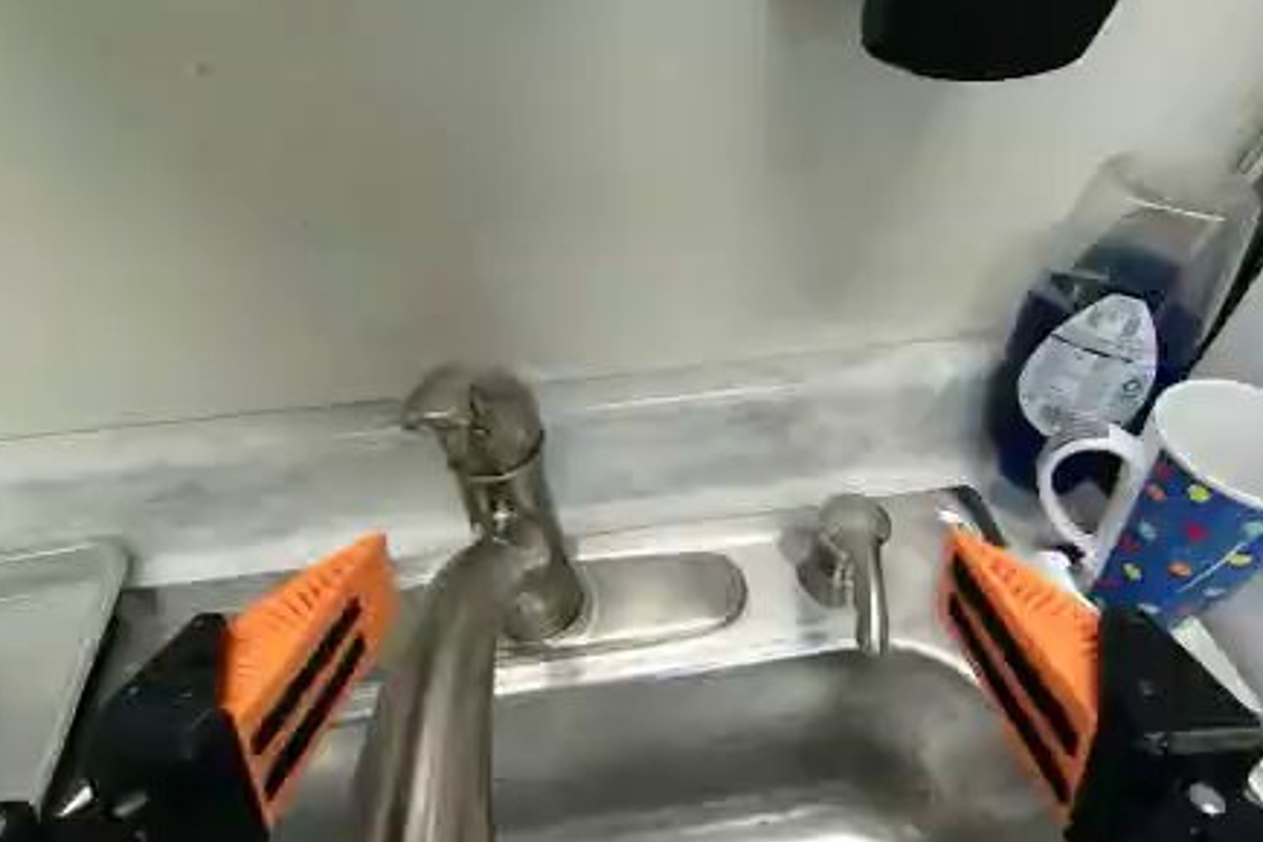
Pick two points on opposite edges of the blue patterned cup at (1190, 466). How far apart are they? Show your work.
Actual size ≈ 10.0 cm
Edge pixels: (1159, 403), (1247, 579)
Apparent size = √((1247 − 1159)² + (579 − 403)²) = 197 px
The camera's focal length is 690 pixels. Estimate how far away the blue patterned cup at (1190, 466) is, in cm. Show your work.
Depth = focal length × actual size / apparent size = 690 × 10.0 / 197 = 35.0 cm
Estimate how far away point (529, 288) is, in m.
0.396
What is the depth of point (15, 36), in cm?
27.1
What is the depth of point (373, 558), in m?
0.172
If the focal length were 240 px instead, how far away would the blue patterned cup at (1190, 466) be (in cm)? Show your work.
Depth = focal length × actual size / apparent size = 240 × 10.0 / 197 = 12.2 cm
